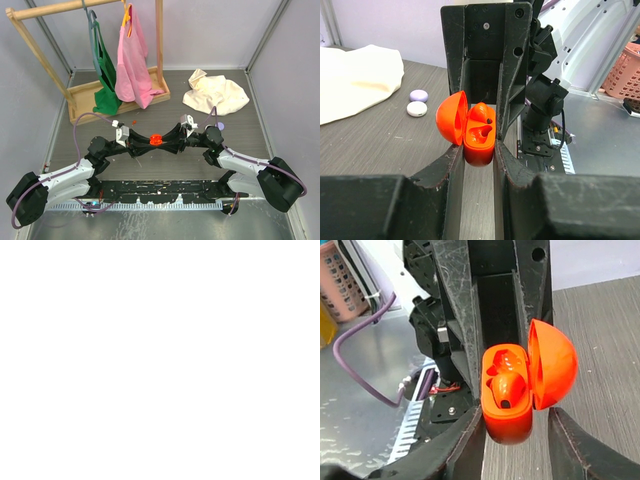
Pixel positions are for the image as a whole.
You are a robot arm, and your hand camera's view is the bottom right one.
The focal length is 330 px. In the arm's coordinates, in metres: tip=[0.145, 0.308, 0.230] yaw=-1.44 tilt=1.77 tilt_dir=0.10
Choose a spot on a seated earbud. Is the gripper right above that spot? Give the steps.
Seated earbud: pixel (507, 388)
Where the gripper would land: (516, 412)
Gap right in the picture ≈ 0.002 m
Gap up in the picture ≈ -0.011 m, ignoring height (the point only appears above the landing spot because of the viewpoint)
Picture right, in the arm's axes = (cos(yaw), sin(yaw)) = (cos(-1.44), sin(-1.44)) = (0.130, -0.991)
Picture up, in the arm's axes = (-sin(yaw), cos(yaw)) = (0.991, 0.130)
Move = gap right * picture right + gap up * picture up = 0.002 * (0.130, -0.991) + (-0.011) * (0.991, 0.130) = (-0.011, -0.003) m
New position = tip + move = (0.145, 0.308) + (-0.011, -0.003) = (0.134, 0.305) m
Length of the move = sqrt((-0.011)^2 + (-0.003)^2) = 0.011 m
Lined up (within 0.02 m)? 0.011 < 0.02, so yes
